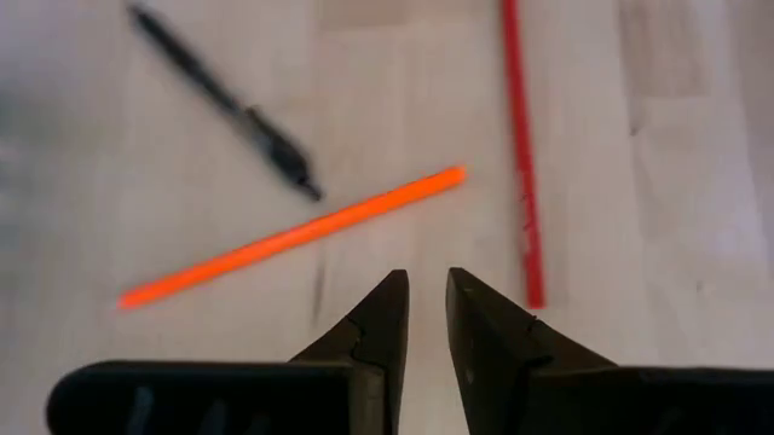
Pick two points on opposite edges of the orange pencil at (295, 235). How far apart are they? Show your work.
Real size ≈ 16.6 cm
Endpoints: (118, 304), (465, 171)
Size in pixels = sqrt((465 - 118)^2 + (304 - 171)^2) = 372 px
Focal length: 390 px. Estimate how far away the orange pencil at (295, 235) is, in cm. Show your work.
Depth = focal length * real size / size in pixels = 390 * 16.6 / 372 = 17.4 cm
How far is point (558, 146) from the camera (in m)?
0.167
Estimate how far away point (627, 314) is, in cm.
15.6
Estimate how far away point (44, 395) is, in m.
0.175
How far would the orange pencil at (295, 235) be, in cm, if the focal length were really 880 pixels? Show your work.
Depth = focal length * real size / size in pixels = 880 * 16.6 / 372 = 39.3 cm
